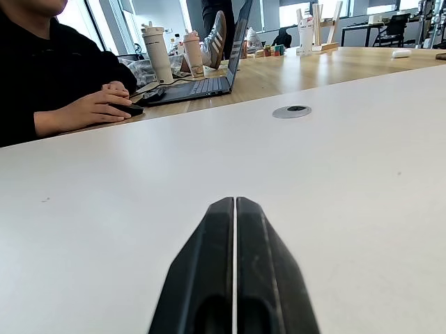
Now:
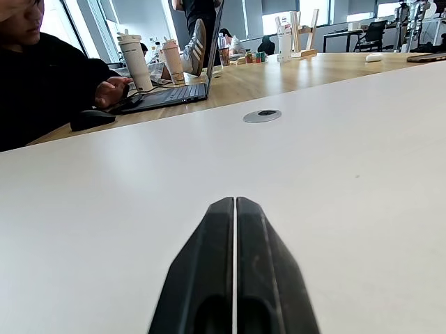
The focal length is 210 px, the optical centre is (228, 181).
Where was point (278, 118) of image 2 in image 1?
[308, 114]
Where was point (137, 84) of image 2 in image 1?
[159, 76]
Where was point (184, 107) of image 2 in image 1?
[208, 101]
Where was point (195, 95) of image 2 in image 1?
[219, 89]
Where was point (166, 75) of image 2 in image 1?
[185, 68]
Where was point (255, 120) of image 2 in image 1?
[285, 116]
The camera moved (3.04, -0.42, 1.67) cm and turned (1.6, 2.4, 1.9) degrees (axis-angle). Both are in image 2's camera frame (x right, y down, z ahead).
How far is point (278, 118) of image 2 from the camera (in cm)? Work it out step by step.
Match in image 1: (308, 114)
Lens distortion: small
Without the rotation = (308, 114) rotated by (-1.6, -2.4, -1.9) degrees = (295, 119)
Shift in x = 295 - 278 = 17 px
Pixels from centre = 295 - 228 = 67 px
Depth = (focal length · move right - pixels from centre · move ahead) / shift = (210 · 3.04 - 67 · 1.67) / 17 = (638.4 - 111.89) / 17 = 526.51 / 17 = 31.0 cm
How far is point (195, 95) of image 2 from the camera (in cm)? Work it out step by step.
Match in image 1: (219, 89)
Lens distortion: small
Without the rotation = (219, 89) rotated by (-1.6, -2.4, -1.9) degrees = (207, 96)
Shift in x = 207 - 195 = 12 px
Pixels from centre = 207 - 228 = -21 px
Depth = (focal length · move right - pixels from centre · move ahead) / shift = (210 · 3.04 - (-21) · 1.67) / 12 = (638.4 - (-35.07)) / 12 = 673.47 / 12 = 56.1 cm
